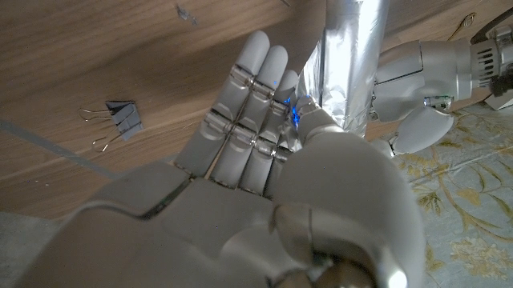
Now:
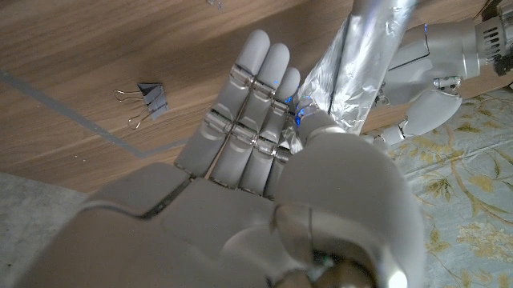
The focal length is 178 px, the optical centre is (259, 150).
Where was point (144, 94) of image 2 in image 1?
[113, 113]
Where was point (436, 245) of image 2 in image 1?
[430, 263]
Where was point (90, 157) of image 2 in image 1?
[55, 181]
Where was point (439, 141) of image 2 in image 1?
[424, 155]
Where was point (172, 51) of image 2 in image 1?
[144, 67]
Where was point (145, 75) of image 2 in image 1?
[115, 93]
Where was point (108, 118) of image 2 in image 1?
[74, 138]
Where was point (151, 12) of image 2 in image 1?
[118, 26]
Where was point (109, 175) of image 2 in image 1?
[79, 200]
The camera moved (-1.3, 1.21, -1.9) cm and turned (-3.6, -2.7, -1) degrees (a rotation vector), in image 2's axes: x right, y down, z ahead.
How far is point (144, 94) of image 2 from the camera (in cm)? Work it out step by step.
In image 1: (113, 113)
Lens distortion: small
Without the rotation = (113, 113) rotated by (3.6, 2.7, 1) degrees = (125, 100)
Shift in x = 125 - 144 = -19 px
Pixels from centre = 125 - 259 = -134 px
Depth = (focal length × move right - pixels from centre × move ahead) / shift = (178 × (-1.3) - (-134) × (-1.9)) / (-19) = (-231.4 - 254.6) / (-19) = -486 / (-19) = 25.6 cm
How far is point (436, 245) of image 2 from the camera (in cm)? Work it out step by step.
In image 1: (430, 263)
Lens distortion: small, but non-square pixels can throw off triangulation
Depth ≈ 40.4 cm
